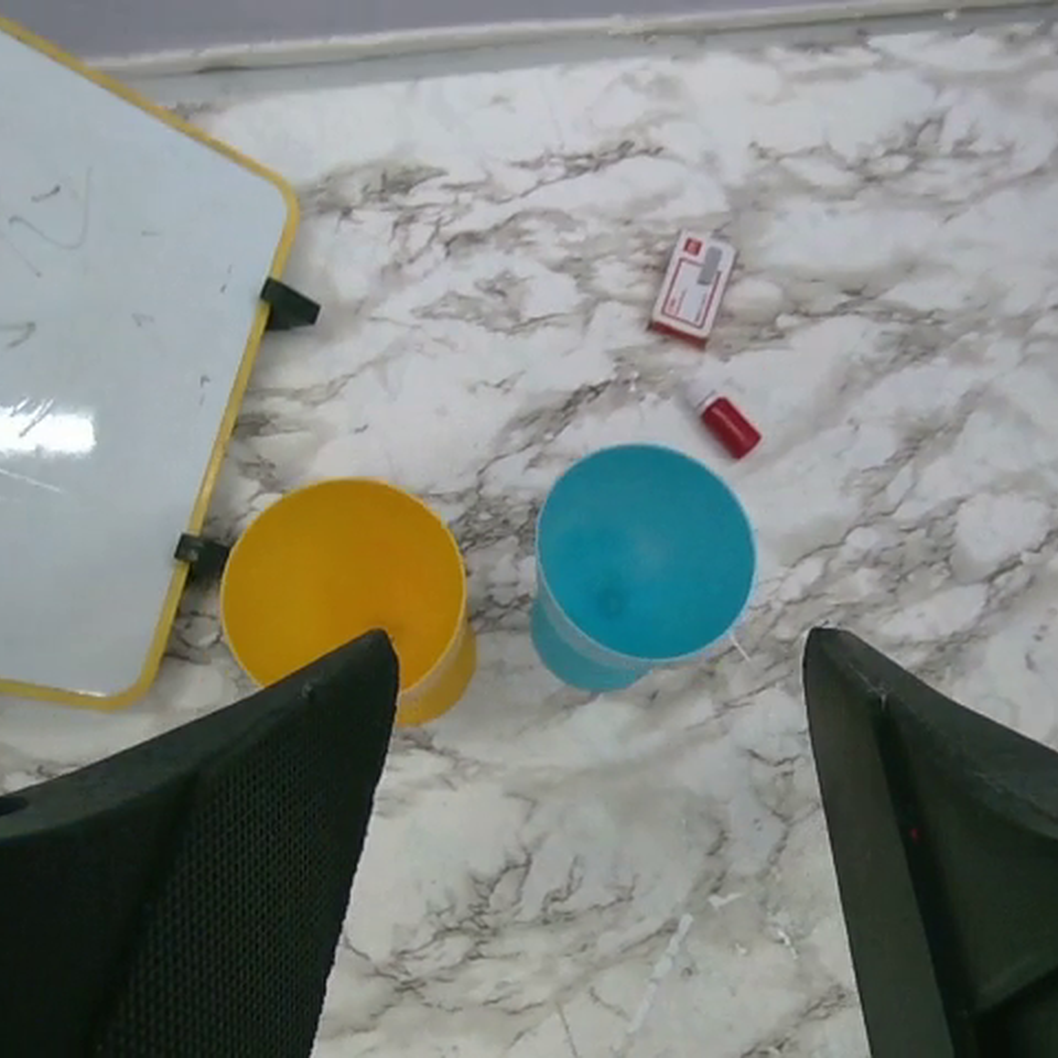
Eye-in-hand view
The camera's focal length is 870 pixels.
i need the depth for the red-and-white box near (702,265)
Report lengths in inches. I'd say 20.8 inches.
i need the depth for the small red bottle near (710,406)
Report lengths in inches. I'd say 19.8 inches.
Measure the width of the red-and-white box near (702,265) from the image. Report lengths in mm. Just about 35 millimeters.
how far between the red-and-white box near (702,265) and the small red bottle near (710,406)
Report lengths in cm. The distance is about 9.4 centimeters.
